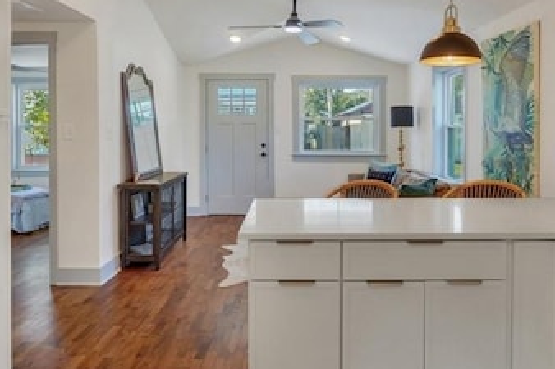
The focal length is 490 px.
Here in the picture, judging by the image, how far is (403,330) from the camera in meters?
2.00

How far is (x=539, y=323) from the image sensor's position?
6.50 ft

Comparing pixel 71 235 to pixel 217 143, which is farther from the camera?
pixel 217 143

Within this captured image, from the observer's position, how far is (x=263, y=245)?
1.97 metres

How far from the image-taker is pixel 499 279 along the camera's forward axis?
1.97m

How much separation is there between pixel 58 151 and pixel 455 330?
10.6 feet

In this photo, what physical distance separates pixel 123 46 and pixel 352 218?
3.17 meters

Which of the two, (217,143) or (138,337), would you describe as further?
(217,143)

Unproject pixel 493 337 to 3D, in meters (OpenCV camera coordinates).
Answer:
(0.85, 0.59, 1.99)

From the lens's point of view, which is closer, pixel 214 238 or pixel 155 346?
pixel 155 346

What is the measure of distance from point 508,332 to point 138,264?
342 cm

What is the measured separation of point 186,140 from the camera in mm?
7156

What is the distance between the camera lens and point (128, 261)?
455cm

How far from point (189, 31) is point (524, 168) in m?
4.07

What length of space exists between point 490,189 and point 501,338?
1710 mm

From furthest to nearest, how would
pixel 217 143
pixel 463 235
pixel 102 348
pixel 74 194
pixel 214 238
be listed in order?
1. pixel 217 143
2. pixel 214 238
3. pixel 74 194
4. pixel 102 348
5. pixel 463 235

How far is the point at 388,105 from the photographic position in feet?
23.2

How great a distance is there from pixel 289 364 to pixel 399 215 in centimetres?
82

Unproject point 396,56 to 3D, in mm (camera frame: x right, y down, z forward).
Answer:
(1603, -1728, 6384)

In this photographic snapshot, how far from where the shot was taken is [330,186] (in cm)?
728

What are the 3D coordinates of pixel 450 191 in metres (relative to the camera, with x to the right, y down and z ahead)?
(1.35, 0.04, 3.81)

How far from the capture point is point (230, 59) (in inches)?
277

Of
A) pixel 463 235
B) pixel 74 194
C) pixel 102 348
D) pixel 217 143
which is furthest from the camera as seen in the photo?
pixel 217 143
